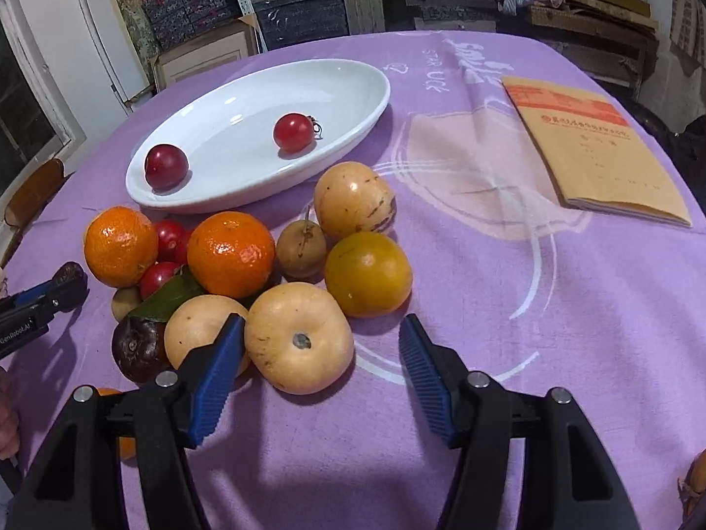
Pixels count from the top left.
Input: In this photo, which edge of the pale yellow round fruit at pixel <298, 333> faces toward the dark fruit at pixel <167, 161>: left or right?
Output: Left.
Input: Suppose the robot picks up the dark fruit at pixel <167, 161>, then the pale yellow round fruit at pixel <298, 333>. Which way does its hand move between the picks, right or left?
Output: Right.
Input: If the robot collected items in top-down order as shown in the photo, which of the cherry tomato at pixel <170, 230> or the pale yellow round fruit at pixel <298, 333> would be collected earlier?
Output: The cherry tomato.
Input: If the gripper ignored the item closer to the image's bottom edge, which of the cherry tomato at pixel <170, 230> or the pale yellow round fruit at pixel <298, 333> would it pick?
Output: The cherry tomato.
